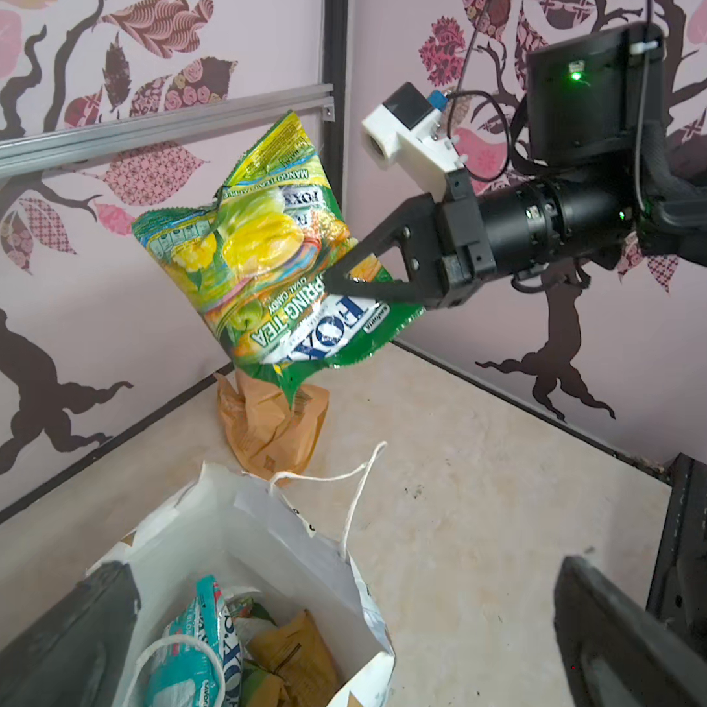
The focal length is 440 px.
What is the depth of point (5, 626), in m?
0.496
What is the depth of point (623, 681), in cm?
7.4
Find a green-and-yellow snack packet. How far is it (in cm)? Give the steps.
Pixel: (248, 250)
Opposite edges: (222, 185), (346, 364)
Apparent span = sqrt((346 - 222)**2 + (364 - 185)**2) = 218 px
Actual span ~ 13.8 cm
Depth = focal length * actual span / apparent span = 440 * 13.8 / 218 = 27.9 cm
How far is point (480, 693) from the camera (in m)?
0.457
